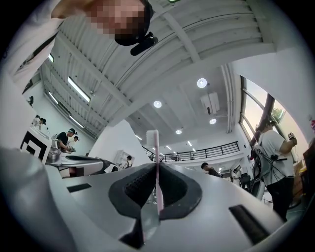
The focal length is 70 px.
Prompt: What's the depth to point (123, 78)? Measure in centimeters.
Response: Around 150.2 cm

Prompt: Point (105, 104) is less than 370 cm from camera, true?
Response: Yep

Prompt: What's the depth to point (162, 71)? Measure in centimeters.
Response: Around 131.6 cm

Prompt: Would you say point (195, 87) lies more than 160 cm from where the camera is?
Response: Yep

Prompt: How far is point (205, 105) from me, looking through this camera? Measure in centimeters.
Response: Around 418.6 cm

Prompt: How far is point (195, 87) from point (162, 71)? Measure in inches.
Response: Around 150.5 in

